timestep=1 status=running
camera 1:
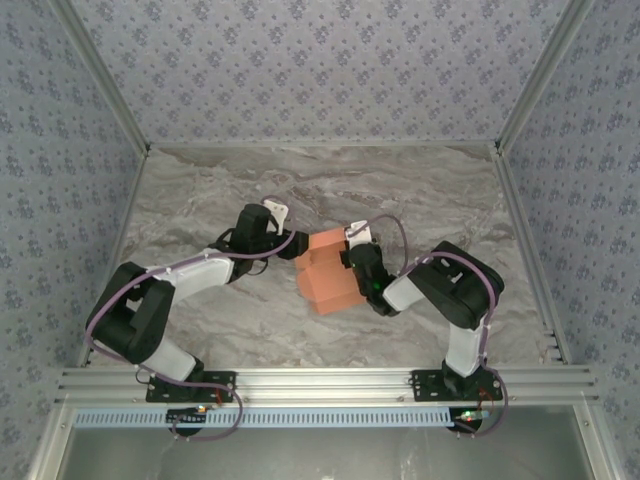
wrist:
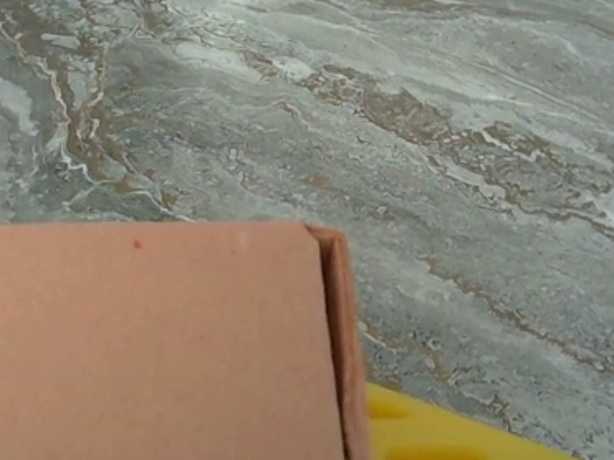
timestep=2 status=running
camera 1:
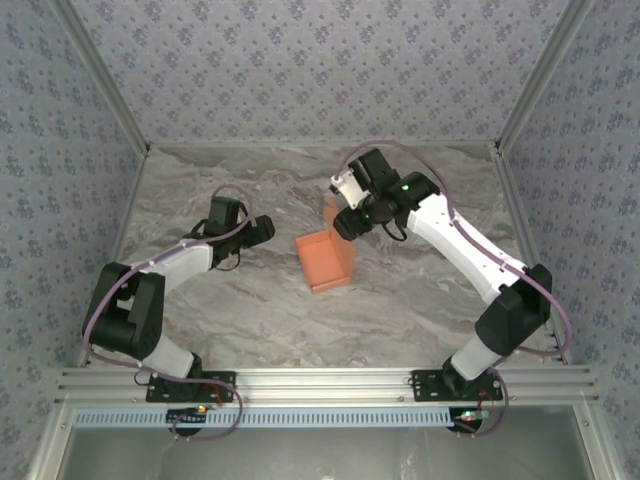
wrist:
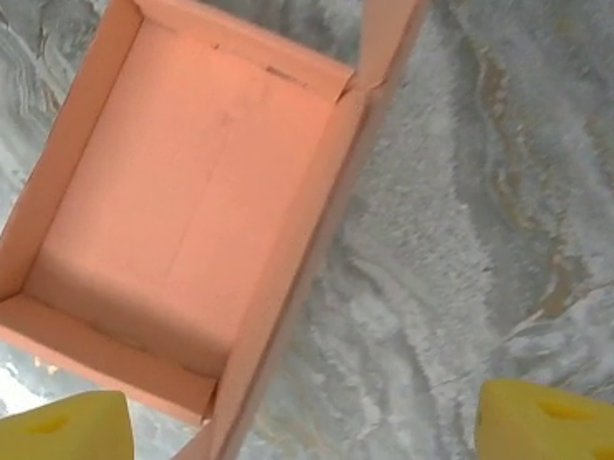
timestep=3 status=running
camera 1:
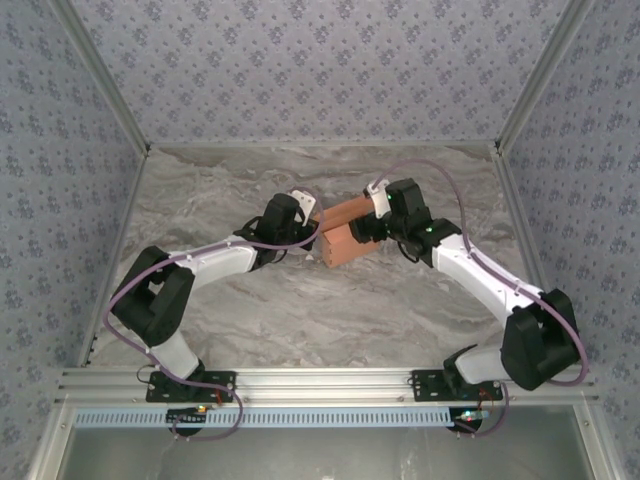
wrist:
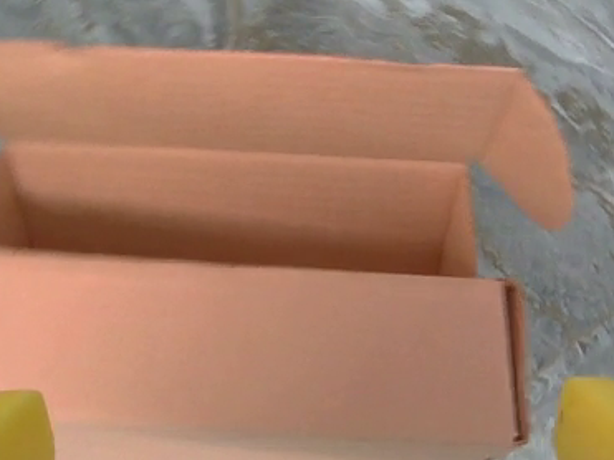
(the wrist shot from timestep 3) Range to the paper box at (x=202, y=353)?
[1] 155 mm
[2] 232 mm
1
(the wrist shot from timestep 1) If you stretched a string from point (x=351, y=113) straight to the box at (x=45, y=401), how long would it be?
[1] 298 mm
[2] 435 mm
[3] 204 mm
3
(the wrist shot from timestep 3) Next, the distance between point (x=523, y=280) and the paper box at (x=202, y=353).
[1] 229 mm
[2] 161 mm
2
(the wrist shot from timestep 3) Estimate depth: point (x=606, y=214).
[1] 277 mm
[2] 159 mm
1
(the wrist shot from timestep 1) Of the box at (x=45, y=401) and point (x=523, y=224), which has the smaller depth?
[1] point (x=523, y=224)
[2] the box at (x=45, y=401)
2
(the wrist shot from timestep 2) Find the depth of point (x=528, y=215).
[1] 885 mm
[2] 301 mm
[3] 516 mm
2
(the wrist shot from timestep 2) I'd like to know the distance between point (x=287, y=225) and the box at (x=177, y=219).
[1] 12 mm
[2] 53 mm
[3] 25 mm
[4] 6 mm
2
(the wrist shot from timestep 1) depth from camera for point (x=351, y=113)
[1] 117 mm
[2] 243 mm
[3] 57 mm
2
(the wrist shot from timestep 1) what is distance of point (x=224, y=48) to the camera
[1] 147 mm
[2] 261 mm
2
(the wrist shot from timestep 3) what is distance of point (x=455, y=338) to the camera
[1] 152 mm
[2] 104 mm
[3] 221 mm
1
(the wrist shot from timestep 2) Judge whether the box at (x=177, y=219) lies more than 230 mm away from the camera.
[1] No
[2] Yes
2
